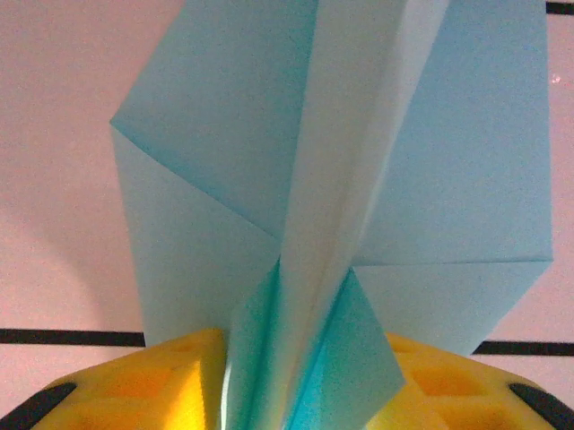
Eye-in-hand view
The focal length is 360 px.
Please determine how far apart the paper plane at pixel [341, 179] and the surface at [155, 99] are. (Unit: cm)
5.6 centimetres
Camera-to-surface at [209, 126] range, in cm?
9.7 centimetres
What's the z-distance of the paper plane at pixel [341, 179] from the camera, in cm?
9.7 centimetres
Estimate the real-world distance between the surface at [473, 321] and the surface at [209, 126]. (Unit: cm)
9.0 centimetres
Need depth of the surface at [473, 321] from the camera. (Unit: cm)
9.6 centimetres
